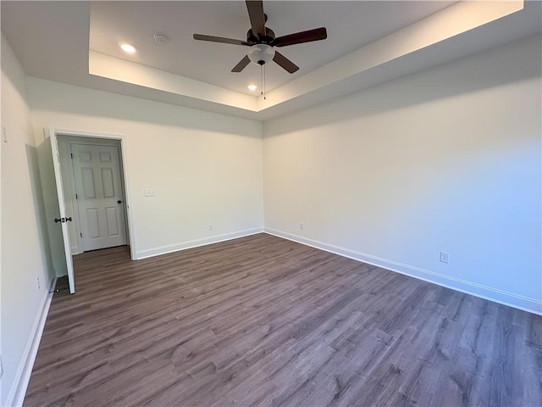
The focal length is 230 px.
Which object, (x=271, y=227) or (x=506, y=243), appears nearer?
(x=506, y=243)

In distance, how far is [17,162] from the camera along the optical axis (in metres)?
2.15

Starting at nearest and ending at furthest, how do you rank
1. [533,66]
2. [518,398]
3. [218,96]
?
[518,398] < [533,66] < [218,96]

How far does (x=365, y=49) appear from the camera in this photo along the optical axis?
2922 millimetres

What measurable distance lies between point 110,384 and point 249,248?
302cm

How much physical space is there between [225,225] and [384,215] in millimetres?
3194

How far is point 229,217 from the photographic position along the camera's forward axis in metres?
5.22

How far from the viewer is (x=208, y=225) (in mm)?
4883

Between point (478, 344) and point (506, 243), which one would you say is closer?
point (478, 344)

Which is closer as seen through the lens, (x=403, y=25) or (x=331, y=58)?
(x=403, y=25)

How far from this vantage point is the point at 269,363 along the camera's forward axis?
5.95 ft

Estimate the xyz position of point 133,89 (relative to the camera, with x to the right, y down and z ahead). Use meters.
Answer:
(-2.06, -1.71, 3.49)

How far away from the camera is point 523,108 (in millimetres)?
2350

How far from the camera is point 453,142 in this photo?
281cm

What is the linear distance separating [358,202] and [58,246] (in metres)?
4.61

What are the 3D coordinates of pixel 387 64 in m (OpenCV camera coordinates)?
(1.41, -1.68, 2.81)

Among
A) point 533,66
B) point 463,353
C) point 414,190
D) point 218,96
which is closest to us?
point 463,353

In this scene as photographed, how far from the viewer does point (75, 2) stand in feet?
5.70

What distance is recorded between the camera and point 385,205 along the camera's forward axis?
3514 mm

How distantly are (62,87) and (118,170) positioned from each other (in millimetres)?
1796

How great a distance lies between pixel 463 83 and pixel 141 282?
185 inches

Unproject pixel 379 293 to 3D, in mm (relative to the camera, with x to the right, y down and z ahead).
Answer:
(1324, 1098, 2830)

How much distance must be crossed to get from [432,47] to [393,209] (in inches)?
78.2
